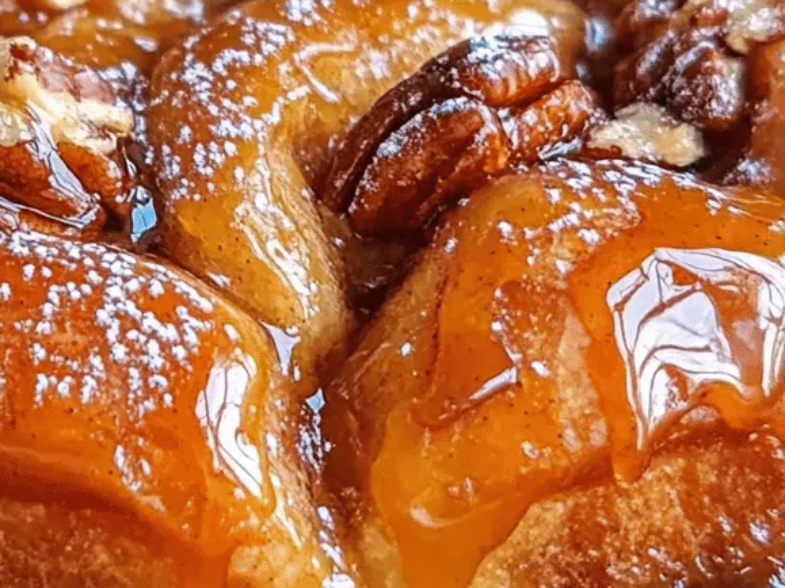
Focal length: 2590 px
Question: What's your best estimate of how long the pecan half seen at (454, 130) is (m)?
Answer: 0.031

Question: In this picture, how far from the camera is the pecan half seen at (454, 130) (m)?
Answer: 0.289

